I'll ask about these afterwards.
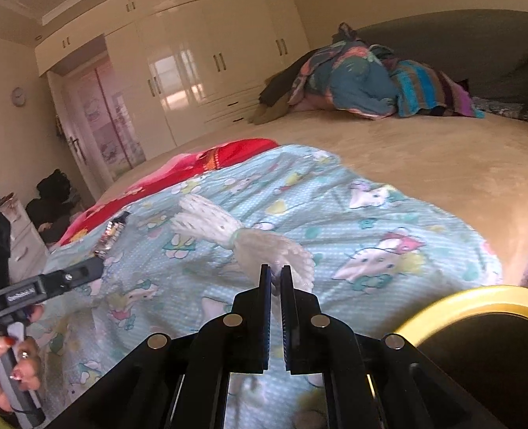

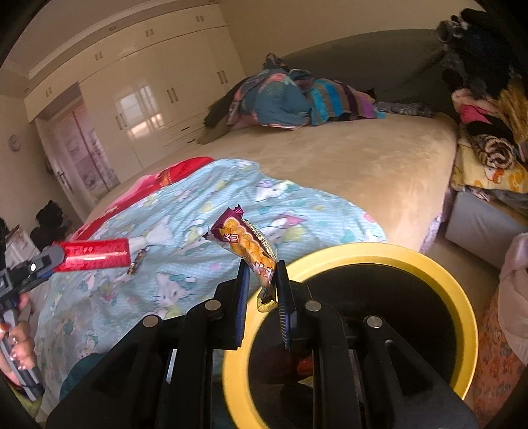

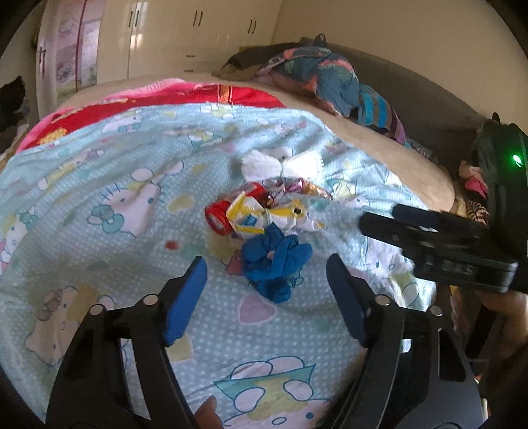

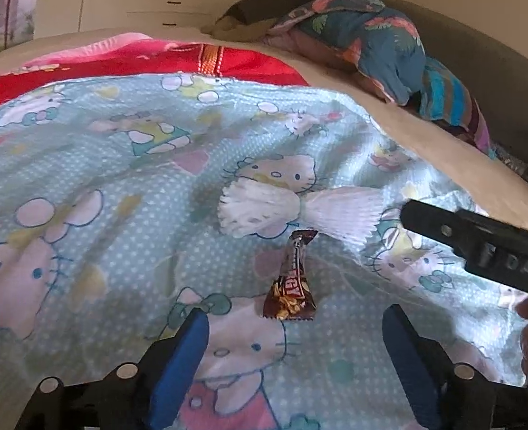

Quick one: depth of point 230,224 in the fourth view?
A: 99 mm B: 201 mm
B
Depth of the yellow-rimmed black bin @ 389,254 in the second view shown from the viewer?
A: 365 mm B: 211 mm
B
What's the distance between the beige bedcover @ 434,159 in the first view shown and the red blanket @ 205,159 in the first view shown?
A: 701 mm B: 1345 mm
A
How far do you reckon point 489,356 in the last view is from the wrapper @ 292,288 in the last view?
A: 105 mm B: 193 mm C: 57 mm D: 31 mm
B
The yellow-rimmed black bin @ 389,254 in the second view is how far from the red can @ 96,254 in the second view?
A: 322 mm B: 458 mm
A
